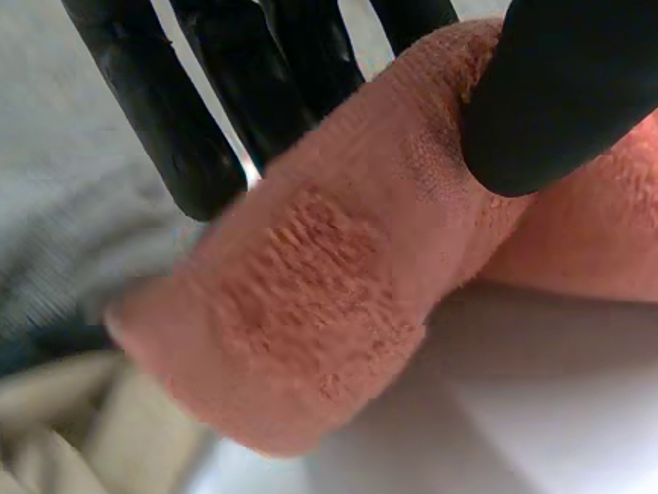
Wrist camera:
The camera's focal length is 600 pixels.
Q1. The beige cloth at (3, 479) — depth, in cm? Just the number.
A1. 22

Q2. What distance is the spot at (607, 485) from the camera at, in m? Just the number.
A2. 0.18

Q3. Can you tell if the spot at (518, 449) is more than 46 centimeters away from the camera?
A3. no

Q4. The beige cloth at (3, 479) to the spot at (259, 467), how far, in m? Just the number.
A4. 0.09

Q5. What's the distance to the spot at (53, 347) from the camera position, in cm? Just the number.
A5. 27

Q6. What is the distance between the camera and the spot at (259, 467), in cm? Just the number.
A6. 25

